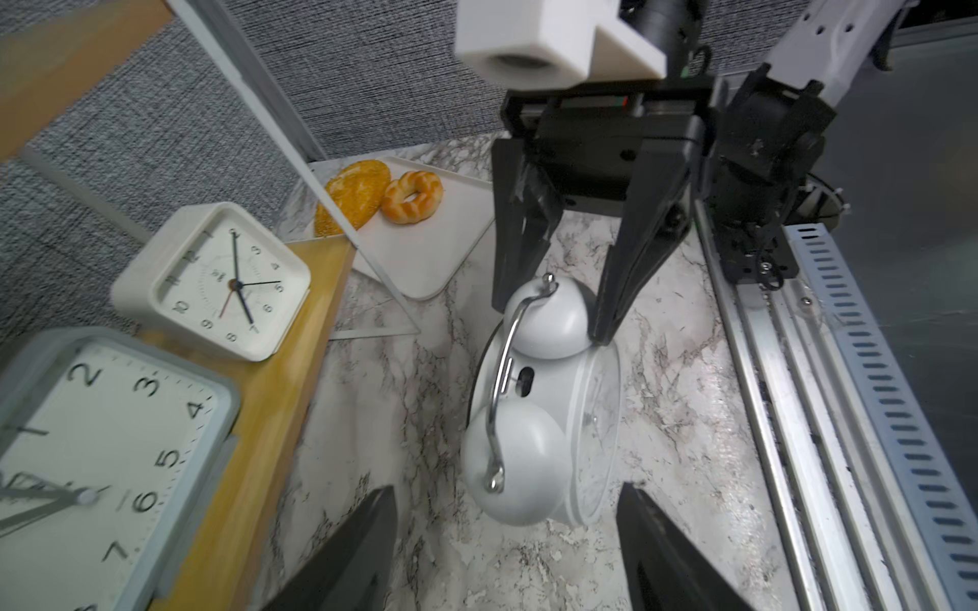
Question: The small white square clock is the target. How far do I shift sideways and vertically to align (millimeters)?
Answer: Left 190 mm / up 1 mm

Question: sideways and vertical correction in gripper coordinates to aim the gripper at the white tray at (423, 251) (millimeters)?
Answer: Left 114 mm / down 66 mm

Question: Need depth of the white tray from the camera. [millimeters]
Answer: 505 mm

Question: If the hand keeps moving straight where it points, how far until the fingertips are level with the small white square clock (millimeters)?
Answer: 149 mm

